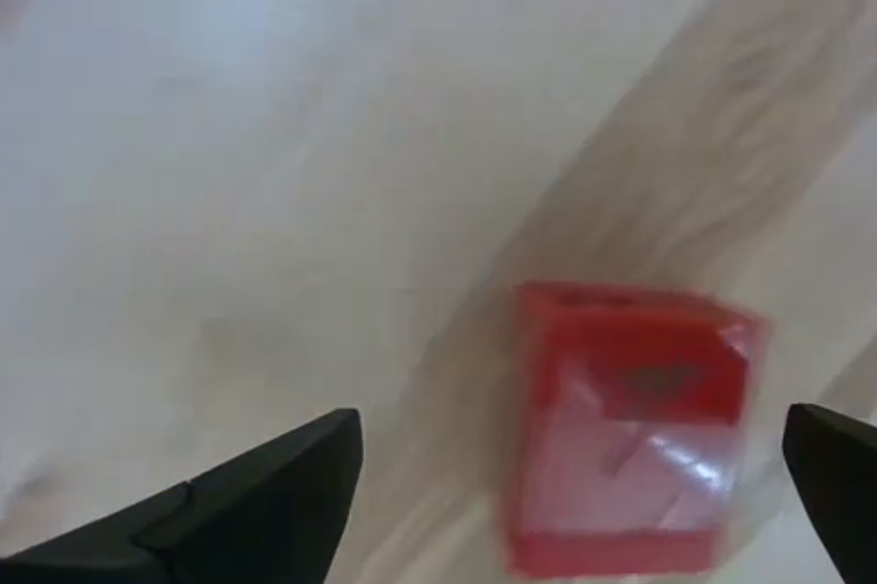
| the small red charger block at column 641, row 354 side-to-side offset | right 1.1 cm |
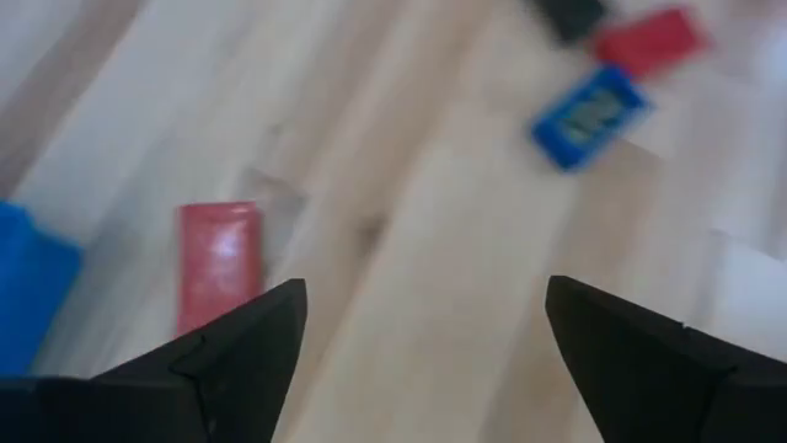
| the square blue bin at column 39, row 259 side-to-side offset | left 16.1 cm |
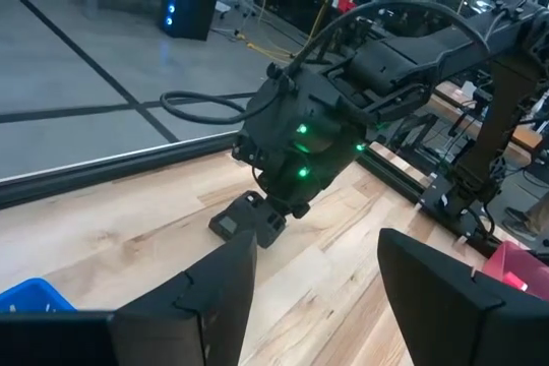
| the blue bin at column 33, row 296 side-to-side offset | left 20.1 cm |
